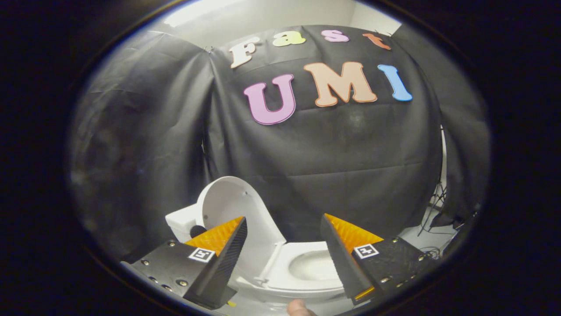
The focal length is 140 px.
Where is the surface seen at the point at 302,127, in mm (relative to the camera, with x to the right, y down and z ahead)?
(96, -228, 754)

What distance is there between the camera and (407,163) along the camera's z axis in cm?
59.4

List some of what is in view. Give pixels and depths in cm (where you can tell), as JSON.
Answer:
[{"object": "seat", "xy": [285, 267], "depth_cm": 41.4}, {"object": "tank", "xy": [182, 221], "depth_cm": 26.2}, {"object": "toilet lid", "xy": [232, 206], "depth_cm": 44.6}, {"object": "pale wall", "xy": [263, 16]}, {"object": "cloth wall", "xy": [342, 154], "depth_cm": 71.4}, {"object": "light floor", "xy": [423, 239]}]

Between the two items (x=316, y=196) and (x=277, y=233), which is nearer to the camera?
(x=277, y=233)

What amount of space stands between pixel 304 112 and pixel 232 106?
18.63 inches

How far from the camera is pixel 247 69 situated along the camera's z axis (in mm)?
764

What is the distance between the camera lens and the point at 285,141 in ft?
2.587

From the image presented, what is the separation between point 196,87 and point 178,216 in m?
0.859

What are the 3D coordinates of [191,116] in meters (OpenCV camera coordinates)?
(-0.522, -0.302, 0.648)

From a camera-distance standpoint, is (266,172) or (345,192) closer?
(345,192)

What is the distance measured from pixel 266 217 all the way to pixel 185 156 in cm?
53.3

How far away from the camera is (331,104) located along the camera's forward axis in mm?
679

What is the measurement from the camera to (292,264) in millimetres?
438

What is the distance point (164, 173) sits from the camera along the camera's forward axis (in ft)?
1.638

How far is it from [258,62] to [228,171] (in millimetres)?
878

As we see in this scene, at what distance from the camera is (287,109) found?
76.0cm

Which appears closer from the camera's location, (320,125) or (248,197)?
(248,197)

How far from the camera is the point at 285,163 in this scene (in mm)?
804
